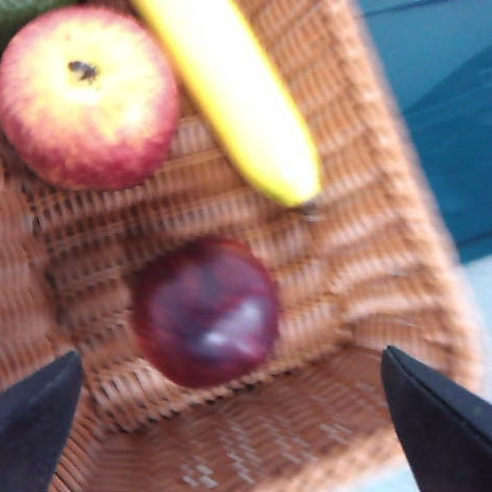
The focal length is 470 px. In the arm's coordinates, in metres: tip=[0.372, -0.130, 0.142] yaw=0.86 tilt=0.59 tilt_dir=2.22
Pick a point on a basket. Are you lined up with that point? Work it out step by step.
Basket: pixel (382, 249)
Spot straight below the gripper: (218, 359)
Gap right in the image: about 0.077 m
Gap up in the image: about 0.047 m
Image right, in the arm's axes = (cos(yaw), sin(yaw)) = (cos(0.86), sin(0.86)) = (0.652, 0.758)
Image up, in the arm's axes = (-sin(yaw), cos(yaw)) = (-0.758, 0.652)
Move = gap right * image right + gap up * image up = 0.077 * (0.652, 0.758) + 0.047 * (-0.758, 0.652) = (0.015, 0.089) m
New position = tip + move = (0.372, -0.130) + (0.015, 0.089) = (0.387, -0.041) m
Length of the move = sqrt(0.015^2 + 0.089^2) = 0.090 m
Lined up (within 0.02 m)? 0.090 >= 0.02, so no
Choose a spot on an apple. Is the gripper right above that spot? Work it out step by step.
Apple: pixel (86, 97)
Spot straight below the gripper: (218, 359)
Gap right in the image: about -0.049 m
Gap up in the image: about 0.092 m
Image right, in the arm's axes = (cos(yaw), sin(yaw)) = (cos(0.86), sin(0.86)) = (0.652, 0.758)
Image up, in the arm's axes = (-sin(yaw), cos(yaw)) = (-0.758, 0.652)
Move = gap right * image right + gap up * image up = -0.049 * (0.652, 0.758) + 0.092 * (-0.758, 0.652) = (-0.102, 0.023) m
New position = tip + move = (0.372, -0.130) + (-0.102, 0.023) = (0.270, -0.107) m
Length of the move = sqrt((-0.102)^2 + 0.023^2) = 0.105 m
Lined up (within 0.02 m)? 0.105 >= 0.02, so no
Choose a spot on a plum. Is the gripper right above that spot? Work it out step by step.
Plum: pixel (204, 312)
Spot straight below the gripper: (218, 359)
Gap right in the image: about -0.005 m
Gap up in the image: about 0.017 m
Image right, in the arm's axes = (cos(yaw), sin(yaw)) = (cos(0.86), sin(0.86)) = (0.652, 0.758)
Image up, in the arm's axes = (-sin(yaw), cos(yaw)) = (-0.758, 0.652)
Move = gap right * image right + gap up * image up = -0.005 * (0.652, 0.758) + 0.017 * (-0.758, 0.652) = (-0.016, 0.007) m
New position = tip + move = (0.372, -0.130) + (-0.016, 0.007) = (0.356, -0.123) m
Length of the move = sqrt((-0.016)^2 + 0.007^2) = 0.017 m
Lined up (within 0.02 m)? 0.017 < 0.02, so yes
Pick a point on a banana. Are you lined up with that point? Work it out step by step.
Banana: pixel (232, 93)
Spot straight below the gripper: (218, 359)
Gap right in the image: about 0.007 m
Gap up in the image: about 0.114 m
Image right, in the arm's axes = (cos(yaw), sin(yaw)) = (cos(0.86), sin(0.86)) = (0.652, 0.758)
Image up, in the arm's axes = (-sin(yaw), cos(yaw)) = (-0.758, 0.652)
Move = gap right * image right + gap up * image up = 0.007 * (0.652, 0.758) + 0.114 * (-0.758, 0.652) = (-0.082, 0.080) m
New position = tip + move = (0.372, -0.130) + (-0.082, 0.080) = (0.290, -0.050) m
Length of the move = sqrt((-0.082)^2 + 0.080^2) = 0.115 m
Lined up (within 0.02 m)? 0.115 >= 0.02, so no
